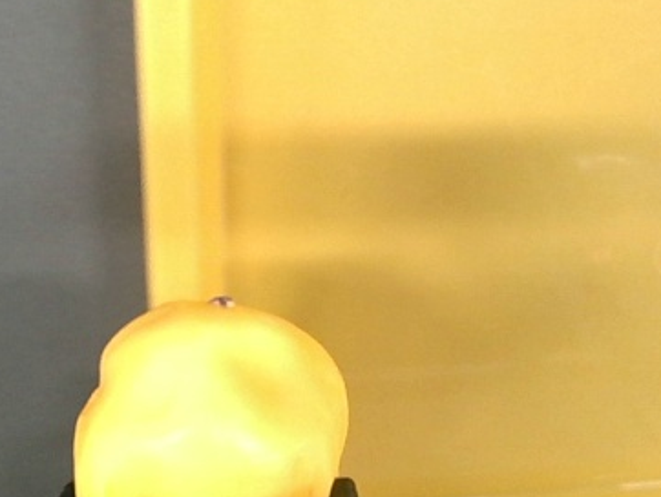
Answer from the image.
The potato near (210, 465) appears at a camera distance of 13.2 cm.
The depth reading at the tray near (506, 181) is 26.0 cm.
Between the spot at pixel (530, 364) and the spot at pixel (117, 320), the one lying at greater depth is the spot at pixel (530, 364).
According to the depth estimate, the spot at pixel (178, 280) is 21.3 cm from the camera.
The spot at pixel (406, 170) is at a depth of 24.8 cm.
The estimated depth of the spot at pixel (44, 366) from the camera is 24.1 cm.
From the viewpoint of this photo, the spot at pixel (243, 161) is 23.3 cm away.
